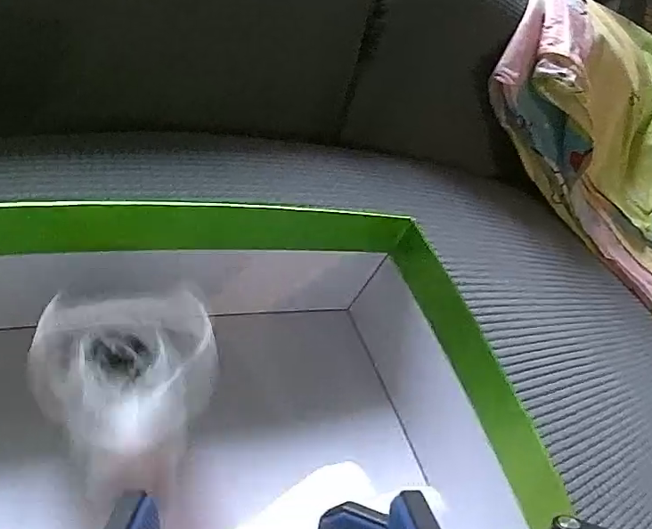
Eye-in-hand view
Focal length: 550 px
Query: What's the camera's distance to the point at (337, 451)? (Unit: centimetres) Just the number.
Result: 22.3
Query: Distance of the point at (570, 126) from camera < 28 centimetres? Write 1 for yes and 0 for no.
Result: 0
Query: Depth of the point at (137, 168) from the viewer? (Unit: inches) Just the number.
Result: 12.3
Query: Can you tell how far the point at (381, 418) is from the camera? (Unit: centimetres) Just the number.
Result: 24.8
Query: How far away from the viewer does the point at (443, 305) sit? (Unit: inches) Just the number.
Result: 9.1
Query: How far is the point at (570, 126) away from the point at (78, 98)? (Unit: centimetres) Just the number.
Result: 43.4
